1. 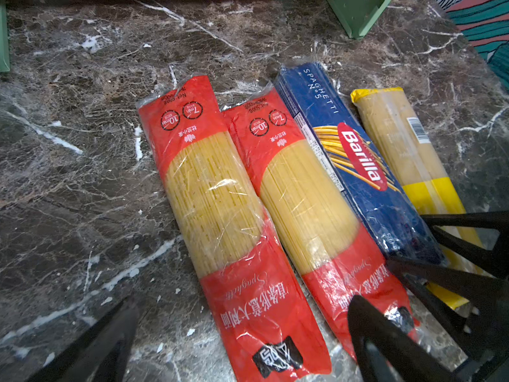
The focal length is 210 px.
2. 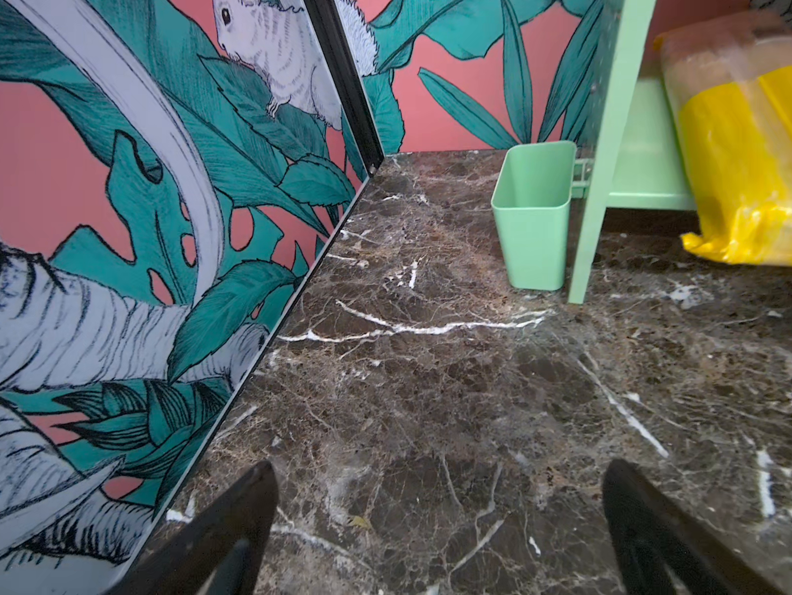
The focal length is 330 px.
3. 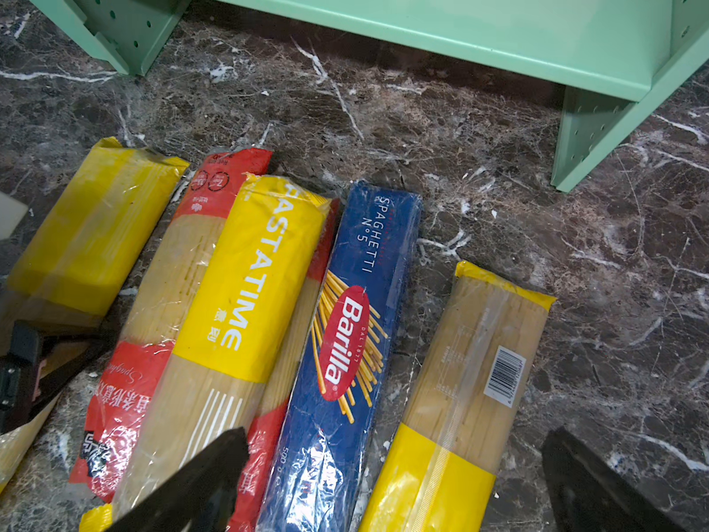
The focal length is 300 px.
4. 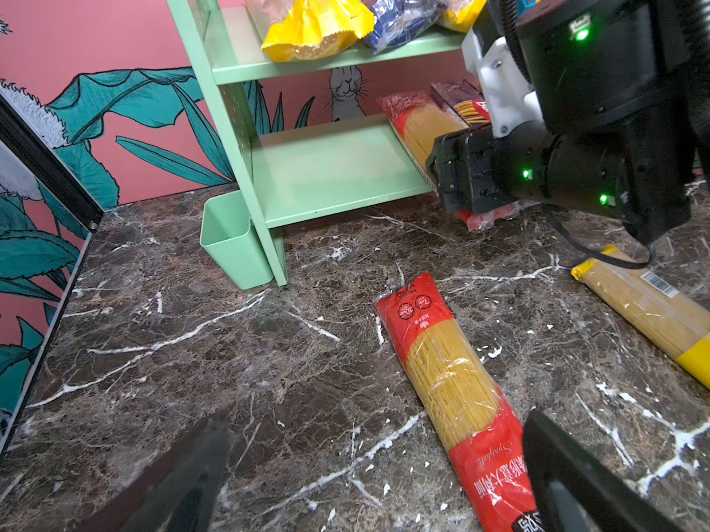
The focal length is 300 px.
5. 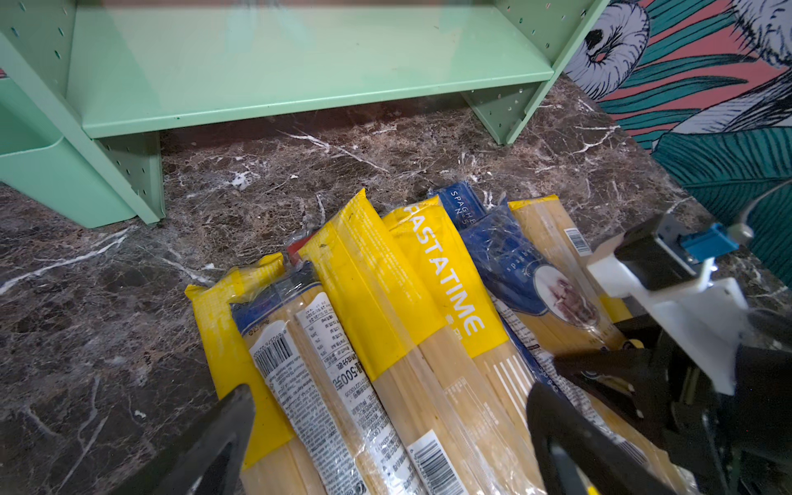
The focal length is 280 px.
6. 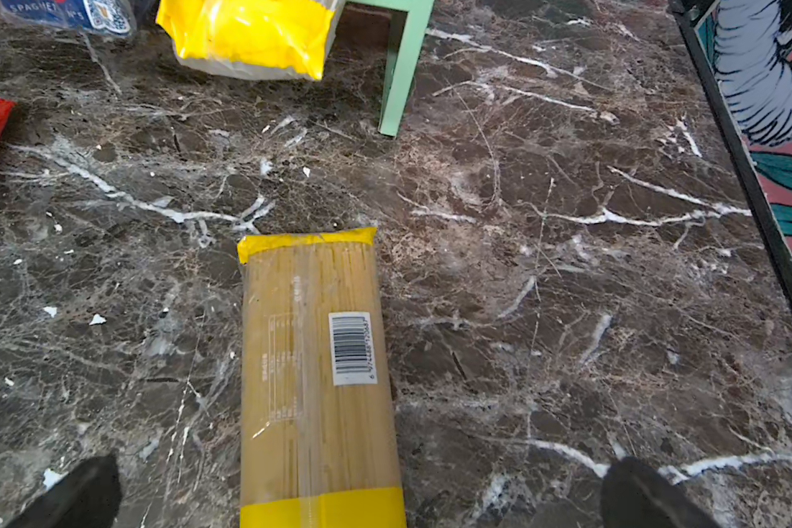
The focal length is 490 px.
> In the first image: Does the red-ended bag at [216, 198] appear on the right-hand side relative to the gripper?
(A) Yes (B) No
(B)
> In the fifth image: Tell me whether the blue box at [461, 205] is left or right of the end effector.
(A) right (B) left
(A)
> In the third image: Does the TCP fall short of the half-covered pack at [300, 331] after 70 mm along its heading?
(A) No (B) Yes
(B)
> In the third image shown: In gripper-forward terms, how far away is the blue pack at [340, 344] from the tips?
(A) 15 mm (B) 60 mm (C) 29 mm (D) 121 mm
(D)
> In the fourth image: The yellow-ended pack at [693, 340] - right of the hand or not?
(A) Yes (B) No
(A)
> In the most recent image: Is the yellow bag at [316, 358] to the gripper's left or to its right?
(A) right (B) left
(B)
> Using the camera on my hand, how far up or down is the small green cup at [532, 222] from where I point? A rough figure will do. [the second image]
12 mm up
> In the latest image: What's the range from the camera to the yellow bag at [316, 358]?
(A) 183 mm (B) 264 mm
(B)
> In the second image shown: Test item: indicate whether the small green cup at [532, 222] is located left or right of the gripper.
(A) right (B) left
(A)
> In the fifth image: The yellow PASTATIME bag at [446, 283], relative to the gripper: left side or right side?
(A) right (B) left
(A)
